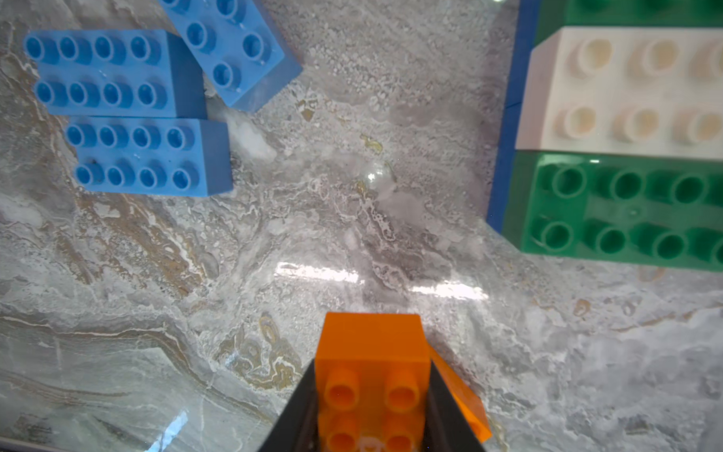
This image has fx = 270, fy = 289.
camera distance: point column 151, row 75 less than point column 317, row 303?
yes

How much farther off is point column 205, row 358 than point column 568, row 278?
approximately 4.4 cm

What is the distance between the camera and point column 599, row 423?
approximately 14.3 cm

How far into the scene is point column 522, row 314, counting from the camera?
approximately 13.4 cm

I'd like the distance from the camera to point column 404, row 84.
approximately 11.6 cm

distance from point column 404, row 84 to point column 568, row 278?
approximately 11.6 cm

